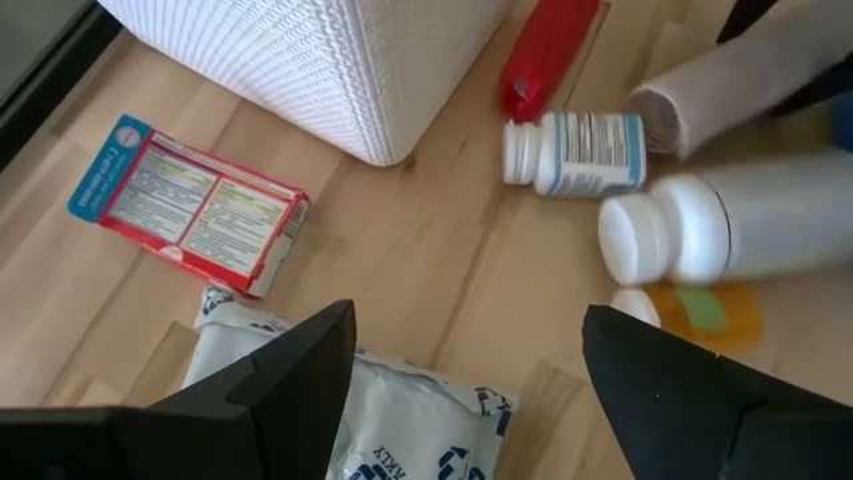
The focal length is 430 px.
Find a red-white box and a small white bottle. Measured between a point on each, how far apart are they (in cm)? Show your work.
Red-white box: at (187, 200), depth ~ 29.1 cm
Small white bottle: at (573, 151), depth ~ 27.7 cm
Offset in the image plane ~ 25.9 cm
Depth offset = 29.1 - 27.7 = 1.4 cm
Total distance = sqrt(offset in the image plane**2 + depth offset**2) = sqrt(25.9**2 + 1.4**2) = 25.9 cm
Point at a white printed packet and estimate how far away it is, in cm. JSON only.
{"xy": [399, 414], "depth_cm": 22.0}
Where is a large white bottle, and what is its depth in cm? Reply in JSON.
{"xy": [747, 228], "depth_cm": 24.3}
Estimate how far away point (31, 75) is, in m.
0.336
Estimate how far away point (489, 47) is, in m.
0.343
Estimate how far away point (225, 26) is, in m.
0.226
